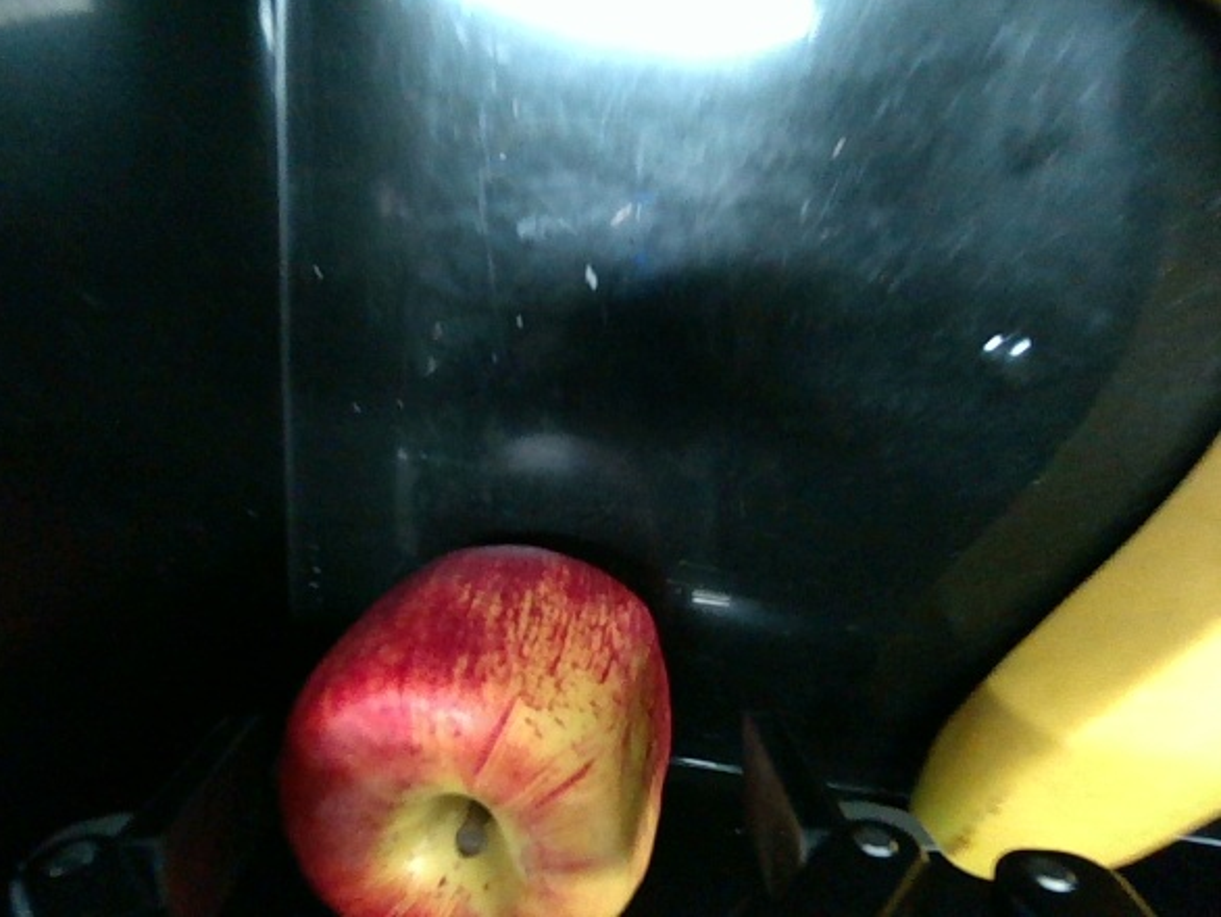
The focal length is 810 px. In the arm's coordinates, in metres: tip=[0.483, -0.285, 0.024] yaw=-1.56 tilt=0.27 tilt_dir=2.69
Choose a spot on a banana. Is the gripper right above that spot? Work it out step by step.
Banana: pixel (1107, 717)
Going straight down, the gripper lands at: (510, 731)
Error right in the picture ≈ 0.113 m
Error up in the picture ≈ 0.010 m
Picture right, in the arm's axes = (cos(yaw), sin(yaw)) = (cos(-1.56), sin(-1.56)) = (0.011, -1.000)
Picture up, in the arm's axes = (-sin(yaw), cos(yaw)) = (1.000, 0.011)
Move = error right · picture right + error up · picture up = 0.113 · (0.011, -1.000) + 0.010 · (1.000, 0.011) = (0.011, -0.113) m
New position = tip + move = (0.483, -0.285) + (0.011, -0.113) = (0.494, -0.398) m
Length of the move = √(0.011² + (-0.113)²) = 0.114 m
Lined up (within 0.02 m)? 0.114 ≥ 0.02, so no
